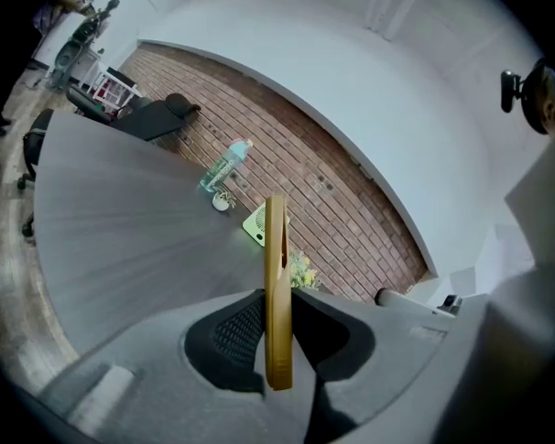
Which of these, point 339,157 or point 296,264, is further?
point 339,157

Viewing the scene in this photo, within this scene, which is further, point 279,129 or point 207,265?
point 279,129

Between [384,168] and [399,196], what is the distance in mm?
181

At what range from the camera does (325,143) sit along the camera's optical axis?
2.467 feet

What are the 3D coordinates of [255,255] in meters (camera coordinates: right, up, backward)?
(-0.072, -0.113, -0.450)

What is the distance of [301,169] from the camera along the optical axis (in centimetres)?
78.1

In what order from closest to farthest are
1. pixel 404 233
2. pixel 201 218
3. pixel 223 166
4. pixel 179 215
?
pixel 179 215, pixel 201 218, pixel 223 166, pixel 404 233

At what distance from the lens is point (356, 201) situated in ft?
2.52

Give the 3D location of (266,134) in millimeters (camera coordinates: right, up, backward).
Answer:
(-67, 551, -776)

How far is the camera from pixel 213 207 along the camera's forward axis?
478 mm

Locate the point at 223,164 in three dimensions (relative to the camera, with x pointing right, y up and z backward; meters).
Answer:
(-0.221, 0.234, -0.515)

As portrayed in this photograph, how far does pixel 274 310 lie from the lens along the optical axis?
95 mm

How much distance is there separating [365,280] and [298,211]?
26.36 inches

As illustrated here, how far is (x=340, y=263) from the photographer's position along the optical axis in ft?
2.66

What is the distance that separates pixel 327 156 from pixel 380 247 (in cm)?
68.8

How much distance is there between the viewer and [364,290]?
0.81 m

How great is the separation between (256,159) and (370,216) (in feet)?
2.60

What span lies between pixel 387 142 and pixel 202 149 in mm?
1155

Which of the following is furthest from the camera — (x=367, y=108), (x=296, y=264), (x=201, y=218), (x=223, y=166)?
(x=367, y=108)

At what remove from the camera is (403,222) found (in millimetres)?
749

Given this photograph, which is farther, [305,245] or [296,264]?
[305,245]

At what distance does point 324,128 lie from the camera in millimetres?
697

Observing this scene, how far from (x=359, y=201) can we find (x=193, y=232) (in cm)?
85.7
